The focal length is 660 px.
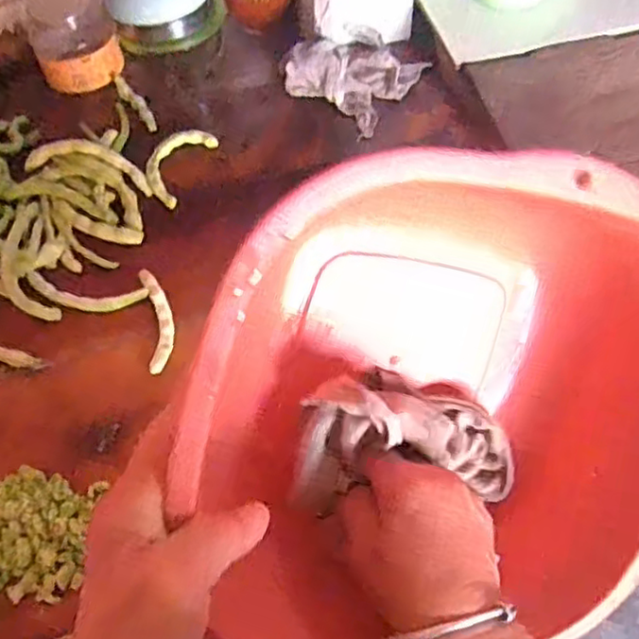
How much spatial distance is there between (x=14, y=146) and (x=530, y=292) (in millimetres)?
708

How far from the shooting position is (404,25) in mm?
896

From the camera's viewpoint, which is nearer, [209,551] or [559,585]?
[209,551]

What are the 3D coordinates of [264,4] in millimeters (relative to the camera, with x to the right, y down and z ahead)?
(-75, -427, 895)

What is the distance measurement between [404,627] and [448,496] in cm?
6.3

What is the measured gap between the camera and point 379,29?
0.89 m

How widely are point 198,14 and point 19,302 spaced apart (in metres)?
0.45

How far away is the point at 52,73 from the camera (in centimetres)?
86.6

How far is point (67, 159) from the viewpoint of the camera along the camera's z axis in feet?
2.52

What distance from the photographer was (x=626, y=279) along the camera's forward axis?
1.145 ft

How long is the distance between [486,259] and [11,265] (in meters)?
0.53

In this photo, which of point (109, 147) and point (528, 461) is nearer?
point (528, 461)

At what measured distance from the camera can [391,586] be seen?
1.014 ft

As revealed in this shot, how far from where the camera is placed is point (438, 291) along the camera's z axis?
45.9 centimetres

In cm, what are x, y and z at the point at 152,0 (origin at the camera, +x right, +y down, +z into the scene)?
(-21.2, -40.5, 83.9)

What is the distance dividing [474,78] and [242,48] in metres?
0.34

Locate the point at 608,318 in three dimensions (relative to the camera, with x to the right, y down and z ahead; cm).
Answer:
(15.9, -0.1, 36.4)

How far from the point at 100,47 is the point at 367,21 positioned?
35.3 cm

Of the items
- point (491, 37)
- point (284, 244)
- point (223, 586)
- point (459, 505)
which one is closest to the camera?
point (284, 244)

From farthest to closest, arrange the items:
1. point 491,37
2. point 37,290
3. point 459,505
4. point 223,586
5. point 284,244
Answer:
point 491,37
point 37,290
point 223,586
point 459,505
point 284,244

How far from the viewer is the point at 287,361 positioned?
14.58 inches

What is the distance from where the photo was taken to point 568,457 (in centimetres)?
38.7

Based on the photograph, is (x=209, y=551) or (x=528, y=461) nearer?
(x=209, y=551)
